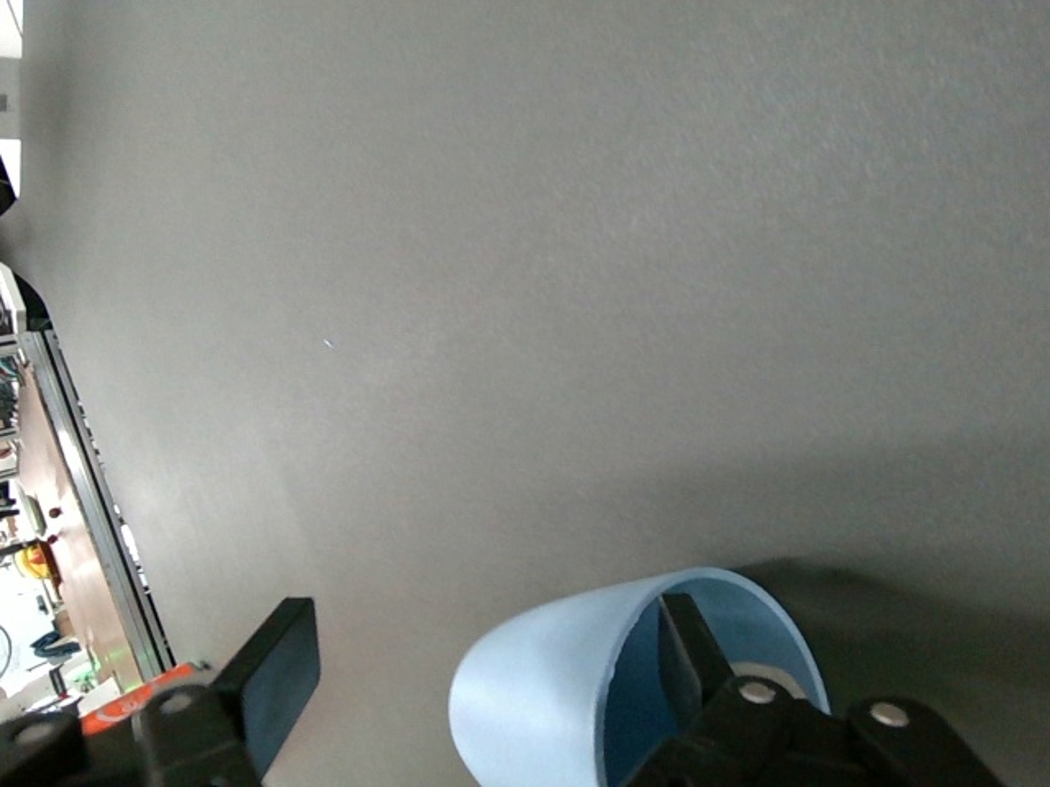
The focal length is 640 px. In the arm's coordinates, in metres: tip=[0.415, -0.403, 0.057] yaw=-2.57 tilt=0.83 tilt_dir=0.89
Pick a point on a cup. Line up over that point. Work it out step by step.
Cup: at (548, 697)
Spot straight below the gripper: (582, 582)
Gap right in the image ≈ 0.020 m (measured parallel to the ground, though from here the point appears left of the landing spot)
Gap up in the image ≈ -0.006 m
Image right, in the arm's axes = (cos(yaw), sin(yaw)) = (cos(-2.57), sin(-2.57)) = (-0.841, -0.541)
Image up, in the arm's axes = (-sin(yaw), cos(yaw)) = (0.541, -0.841)
Move = gap right × image right + gap up × image up = 0.020 × (-0.841, -0.541) + (-0.006) × (0.541, -0.841) = (-0.020, -0.006) m
New position = tip + move = (0.415, -0.403) + (-0.020, -0.006) = (0.395, -0.409) m
Distance to move = √((-0.020)² + (-0.006)²) = 0.021 m
Lined up before the move (within 0.02 m)? 0.021 ≥ 0.02, so no
